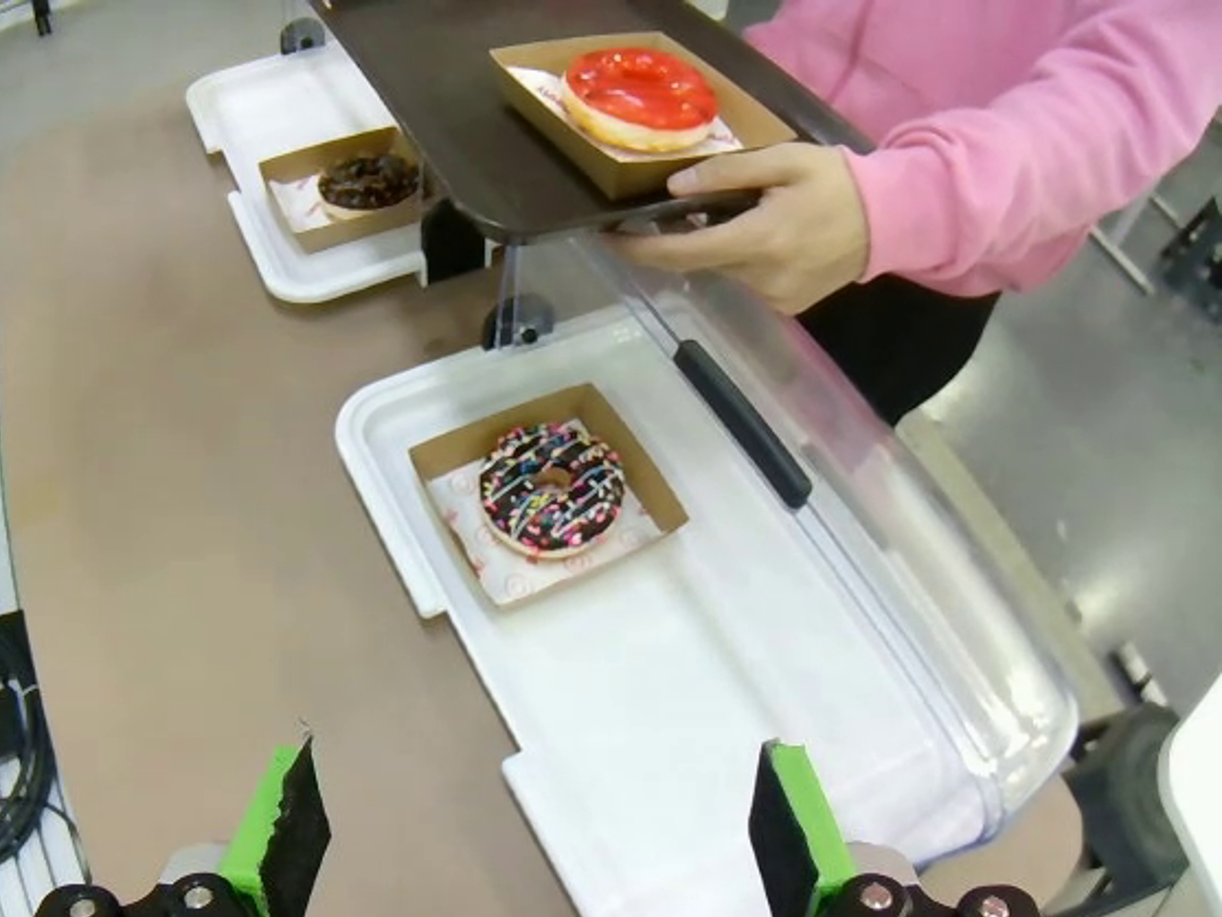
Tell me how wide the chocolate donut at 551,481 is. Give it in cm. Approximately 9.2 centimeters
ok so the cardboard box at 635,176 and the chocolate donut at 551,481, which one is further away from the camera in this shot The chocolate donut
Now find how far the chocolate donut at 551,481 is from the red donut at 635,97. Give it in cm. Approximately 24.1 centimeters
